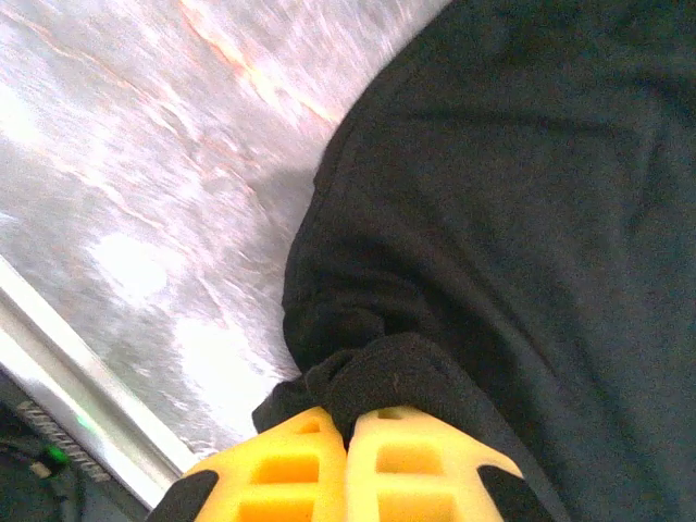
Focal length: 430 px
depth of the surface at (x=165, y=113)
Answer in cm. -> 16.5 cm.
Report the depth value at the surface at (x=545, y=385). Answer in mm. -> 202 mm.
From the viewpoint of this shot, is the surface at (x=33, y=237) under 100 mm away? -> Nope.
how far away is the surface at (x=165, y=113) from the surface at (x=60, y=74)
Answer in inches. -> 1.6 in.
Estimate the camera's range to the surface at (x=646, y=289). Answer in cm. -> 20.8 cm.
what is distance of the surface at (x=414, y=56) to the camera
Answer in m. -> 0.174 m.
